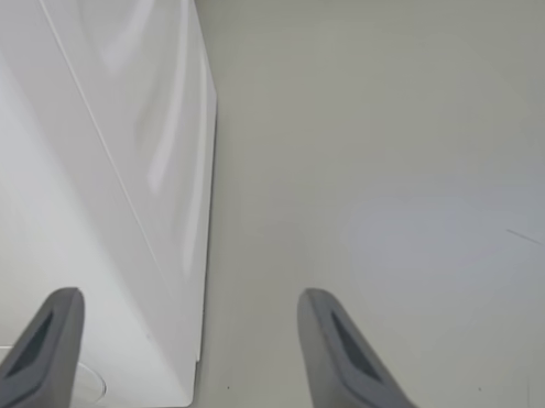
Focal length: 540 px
Question: Tell me which of pixel x=140, y=221 and pixel x=305, y=242 is more distant from the lens.
Answer: Pixel x=305, y=242.

Question: What's the depth to pixel x=497, y=396? (in mm)
Answer: 407 mm.

Question: If I'm looking through this camera, how far away is pixel x=7, y=96? (in mm)
Answer: 198 mm.

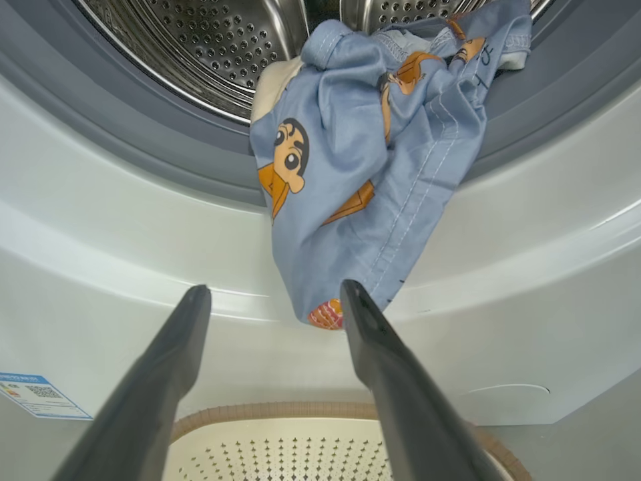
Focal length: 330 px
Question: Tell me which of the grey gasket at x=79, y=113 and the drum at x=205, y=47 is more distant from the lens.
Answer: The drum.

Question: What's the depth to the clothes at x=365, y=167? (in mm)
Answer: 147 mm.

Question: If I'm looking through this camera, how far away is pixel x=499, y=435? (in mm)
Answer: 395 mm.

